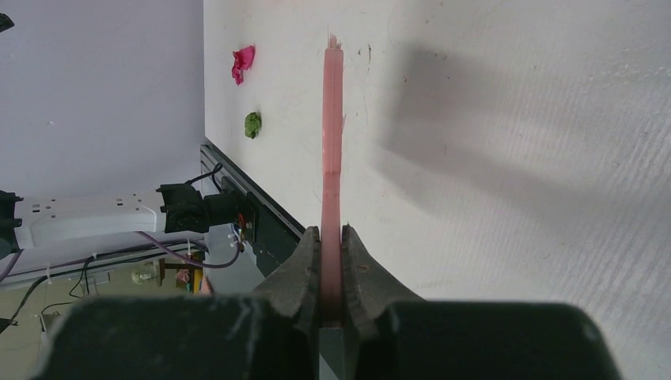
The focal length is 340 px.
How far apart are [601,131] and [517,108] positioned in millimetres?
49

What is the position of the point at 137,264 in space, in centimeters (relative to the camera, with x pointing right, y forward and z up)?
(-53.3, 92.7, -20.3)

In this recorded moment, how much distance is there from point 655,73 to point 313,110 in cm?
31.8

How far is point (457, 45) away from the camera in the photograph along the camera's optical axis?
0.812ft

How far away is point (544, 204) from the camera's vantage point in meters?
0.21

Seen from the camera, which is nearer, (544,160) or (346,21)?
(544,160)

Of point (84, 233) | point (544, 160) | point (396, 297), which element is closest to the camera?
point (396, 297)

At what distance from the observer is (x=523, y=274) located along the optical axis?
22.6 cm

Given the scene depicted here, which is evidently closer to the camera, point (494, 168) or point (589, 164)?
point (589, 164)

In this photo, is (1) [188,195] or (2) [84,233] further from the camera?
(1) [188,195]

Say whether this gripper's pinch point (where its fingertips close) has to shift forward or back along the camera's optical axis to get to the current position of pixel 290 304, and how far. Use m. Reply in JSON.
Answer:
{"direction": "back", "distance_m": 0.081}

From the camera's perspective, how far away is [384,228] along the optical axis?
1.101 feet

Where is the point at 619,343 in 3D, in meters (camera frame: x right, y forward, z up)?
(0.160, 0.186, -0.086)

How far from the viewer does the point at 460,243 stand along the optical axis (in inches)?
10.41

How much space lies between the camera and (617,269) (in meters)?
0.18

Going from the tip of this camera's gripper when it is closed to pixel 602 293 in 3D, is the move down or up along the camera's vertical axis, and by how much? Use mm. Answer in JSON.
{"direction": "down", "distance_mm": 41}

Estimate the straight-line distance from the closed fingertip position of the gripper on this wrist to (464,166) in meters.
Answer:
0.15

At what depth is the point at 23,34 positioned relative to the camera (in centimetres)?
65.5

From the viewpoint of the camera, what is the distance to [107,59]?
738 mm

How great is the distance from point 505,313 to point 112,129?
94.5 centimetres

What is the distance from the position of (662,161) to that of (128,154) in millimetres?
950

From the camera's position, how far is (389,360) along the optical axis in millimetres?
33

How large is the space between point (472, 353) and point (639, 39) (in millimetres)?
214

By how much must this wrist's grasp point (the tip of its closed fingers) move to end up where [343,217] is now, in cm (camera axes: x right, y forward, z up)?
(1.4, 24.4, -1.3)

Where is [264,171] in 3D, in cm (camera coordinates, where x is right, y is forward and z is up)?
(-11.3, 57.0, 3.1)

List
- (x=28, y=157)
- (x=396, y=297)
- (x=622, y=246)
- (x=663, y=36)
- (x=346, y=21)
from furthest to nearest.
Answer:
1. (x=28, y=157)
2. (x=346, y=21)
3. (x=622, y=246)
4. (x=663, y=36)
5. (x=396, y=297)

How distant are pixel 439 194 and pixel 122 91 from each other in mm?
792
